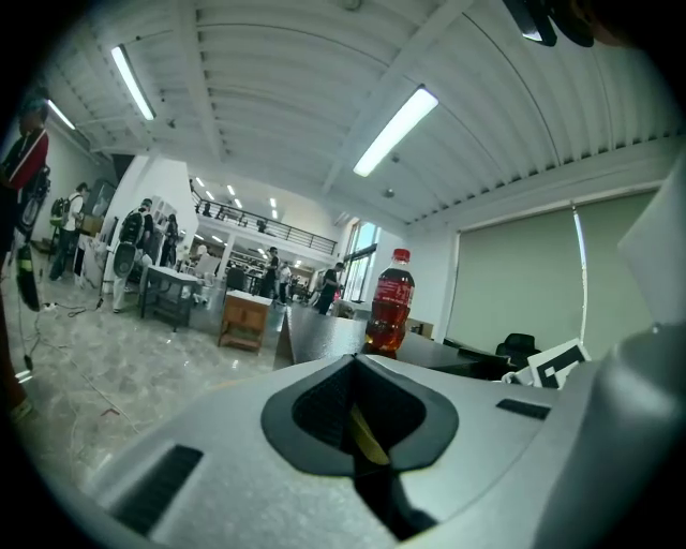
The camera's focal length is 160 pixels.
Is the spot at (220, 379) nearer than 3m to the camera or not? yes
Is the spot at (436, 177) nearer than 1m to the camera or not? no
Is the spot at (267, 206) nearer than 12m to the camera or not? yes
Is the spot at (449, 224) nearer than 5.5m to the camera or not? yes
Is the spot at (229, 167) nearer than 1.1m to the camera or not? no
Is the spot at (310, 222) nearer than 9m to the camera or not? yes
